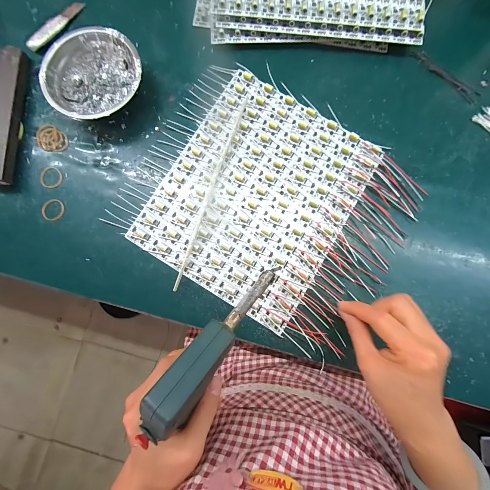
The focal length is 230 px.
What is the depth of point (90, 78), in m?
0.302
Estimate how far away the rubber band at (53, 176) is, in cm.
32.7
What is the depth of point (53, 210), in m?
0.320
